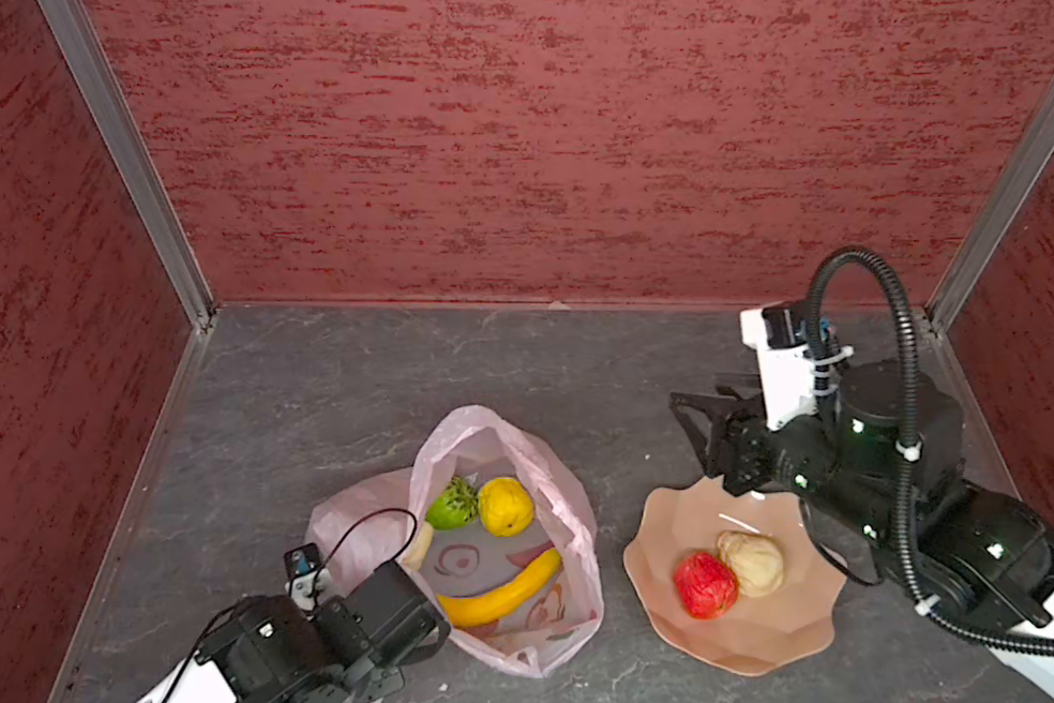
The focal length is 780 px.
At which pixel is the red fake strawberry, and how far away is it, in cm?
(705, 586), 86.9 cm
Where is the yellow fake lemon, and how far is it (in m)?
(503, 502), 0.940 m
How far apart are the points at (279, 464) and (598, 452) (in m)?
0.44
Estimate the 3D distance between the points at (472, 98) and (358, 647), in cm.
69.7
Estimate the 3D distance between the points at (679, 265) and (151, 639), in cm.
87.7
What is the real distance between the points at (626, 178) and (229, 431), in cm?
65.8
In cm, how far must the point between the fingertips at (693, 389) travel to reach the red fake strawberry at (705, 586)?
30.4
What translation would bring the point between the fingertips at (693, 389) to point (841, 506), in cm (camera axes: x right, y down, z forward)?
7.4, 7.9, -13.7
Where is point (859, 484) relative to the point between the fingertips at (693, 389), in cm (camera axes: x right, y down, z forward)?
8.3, 6.3, -14.7
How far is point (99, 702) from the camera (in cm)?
84.9
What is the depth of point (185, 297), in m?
1.23
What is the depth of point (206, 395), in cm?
113.9
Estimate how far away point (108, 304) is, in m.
1.02
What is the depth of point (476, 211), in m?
1.12
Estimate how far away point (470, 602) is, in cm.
90.3
